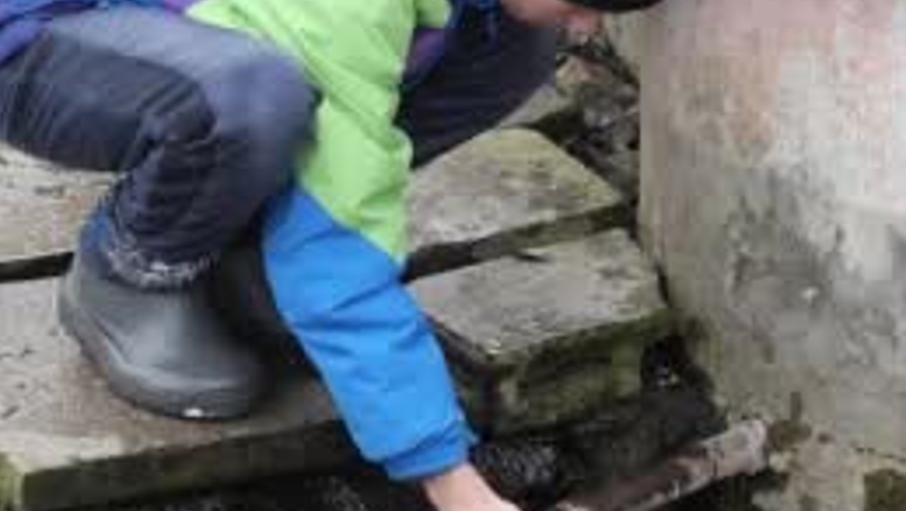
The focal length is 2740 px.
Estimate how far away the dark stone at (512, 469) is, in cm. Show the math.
Edges: (474, 461), (560, 461)
Actual size ≈ 11.1 cm
Size in pixels = 560 − 474 = 86 px
Depth = focal length × actual size / size in pixels = 2740 × 11.1 / 86 = 353.7 cm
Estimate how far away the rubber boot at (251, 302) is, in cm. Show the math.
Edges: (242, 241), (292, 365)
Actual size ≈ 16.3 cm
Size in pixels = √((292 − 242)² + (365 − 241)²) = 134 px
Depth = focal length × actual size / size in pixels = 2740 × 16.3 / 134 = 333.3 cm
